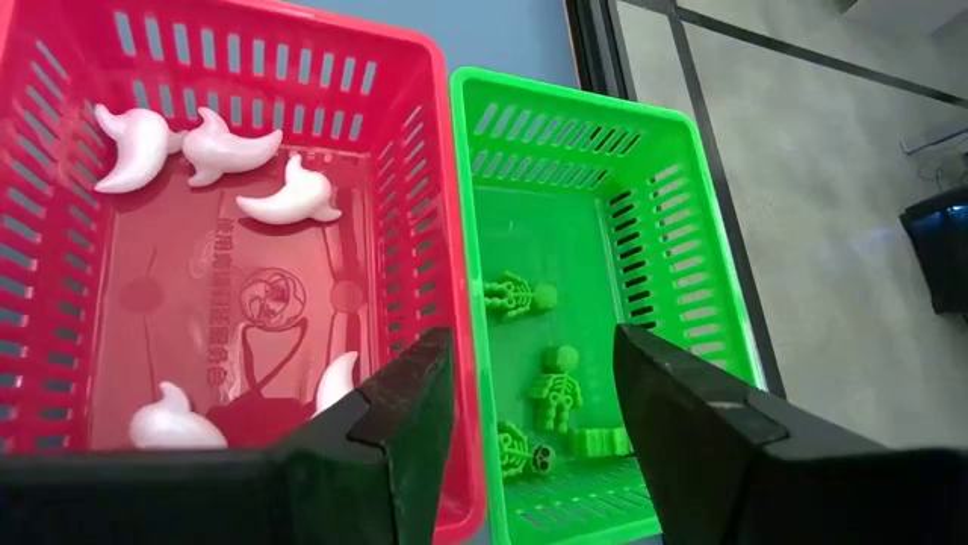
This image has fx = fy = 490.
Is the red basket near (61, 303) leftward or rightward of the gripper? left
Quick check: fingertips to the red basket near (61, 303), along the approach axis, how far? 1.1 inches
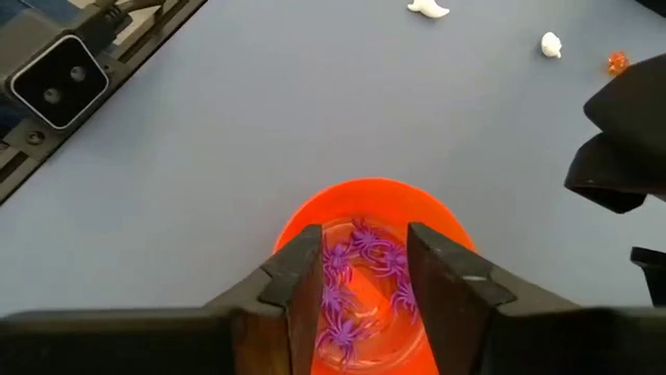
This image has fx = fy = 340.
Is the orange bowl near (311, 213) leftward or rightward of the gripper? left
Quick check: fingertips to the orange bowl near (311, 213), along the approach axis, how far? 3.0 inches
